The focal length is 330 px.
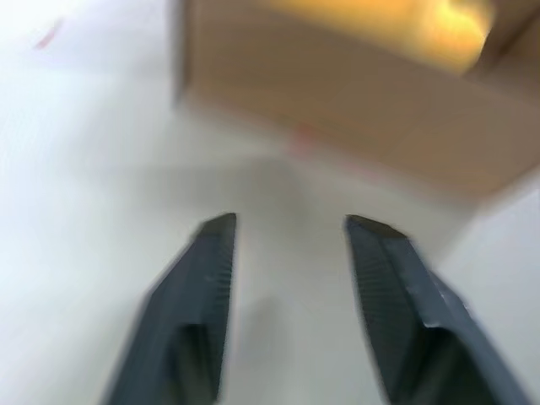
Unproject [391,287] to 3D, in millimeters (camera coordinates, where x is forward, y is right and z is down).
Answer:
(67, 24, 17)

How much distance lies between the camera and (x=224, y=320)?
0.236 feet

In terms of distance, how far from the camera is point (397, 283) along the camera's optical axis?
63mm

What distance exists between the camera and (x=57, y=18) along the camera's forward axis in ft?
0.630

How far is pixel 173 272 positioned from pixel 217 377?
24 millimetres

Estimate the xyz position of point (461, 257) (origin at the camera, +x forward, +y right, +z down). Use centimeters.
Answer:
(13.8, 8.0, 2.3)

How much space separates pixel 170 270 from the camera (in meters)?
0.068

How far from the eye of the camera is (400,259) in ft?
0.221

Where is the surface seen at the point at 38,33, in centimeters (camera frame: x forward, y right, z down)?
(18.4, -13.0, -9.6)

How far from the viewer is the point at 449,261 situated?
0.136 m

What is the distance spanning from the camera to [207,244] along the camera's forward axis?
0.074 meters

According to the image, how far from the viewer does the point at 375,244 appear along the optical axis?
7.5cm

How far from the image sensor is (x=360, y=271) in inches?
3.39
